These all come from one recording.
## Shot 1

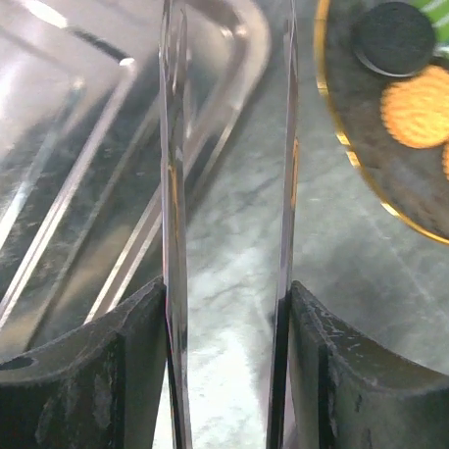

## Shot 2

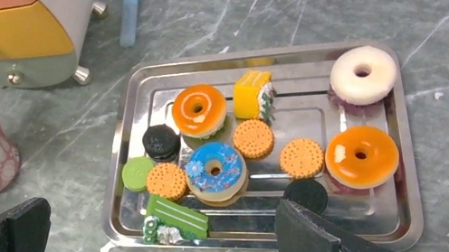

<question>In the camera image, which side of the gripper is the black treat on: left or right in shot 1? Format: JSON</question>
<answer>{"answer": "right"}</answer>
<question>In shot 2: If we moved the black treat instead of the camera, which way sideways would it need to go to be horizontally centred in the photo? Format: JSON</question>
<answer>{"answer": "left"}</answer>
